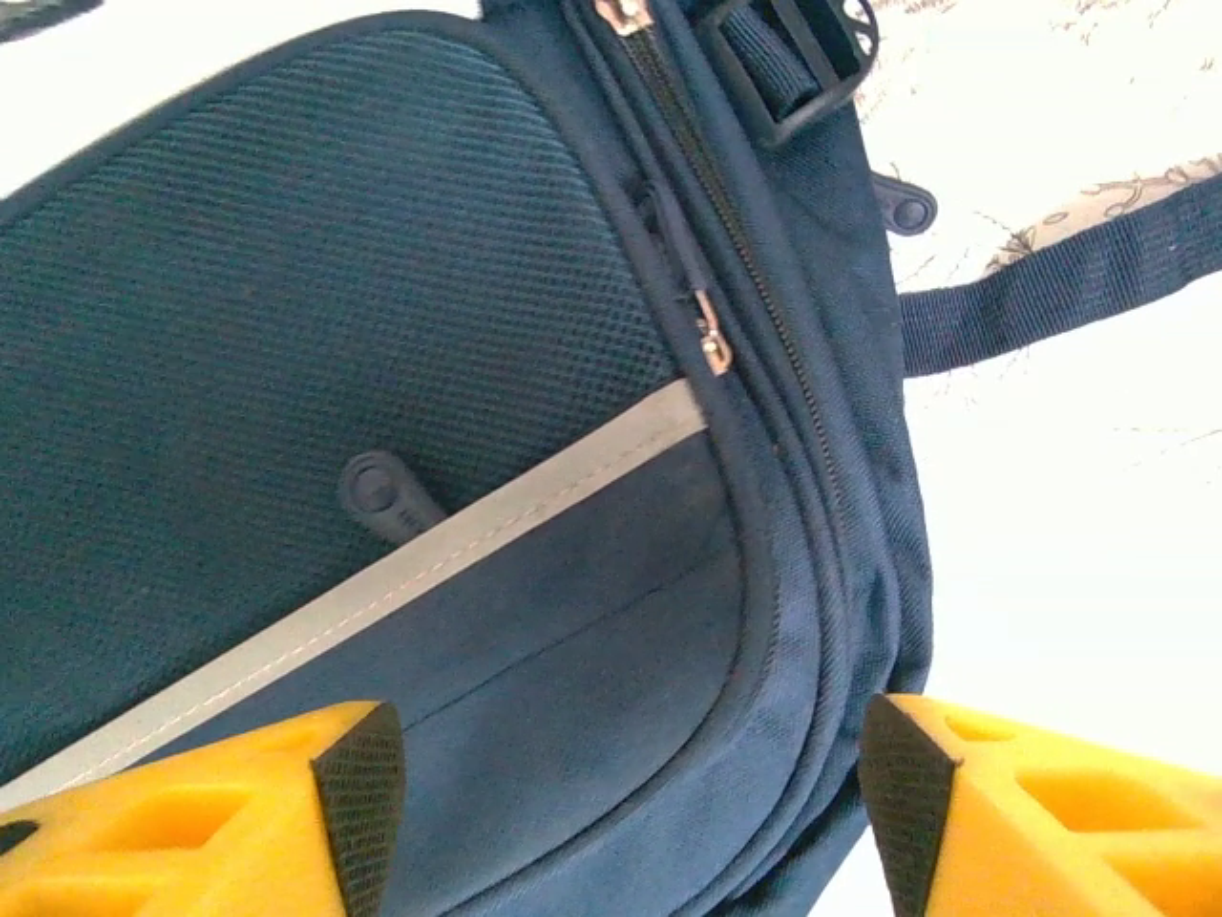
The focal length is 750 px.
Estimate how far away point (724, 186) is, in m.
0.154
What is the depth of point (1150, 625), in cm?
21.1
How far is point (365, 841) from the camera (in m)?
0.082
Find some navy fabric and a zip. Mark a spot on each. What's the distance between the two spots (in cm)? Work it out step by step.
Navy fabric: pixel (1148, 253), depth ≈ 19.4 cm
Zip: pixel (646, 52), depth ≈ 15.6 cm
Difference in the image plane ≈ 13.8 cm
Depth difference = 19.4 − 15.6 = 3.8 cm
Distance = √(difference in the image plane² + depth difference²) = √(13.8² + 3.8²) = 14.3 cm
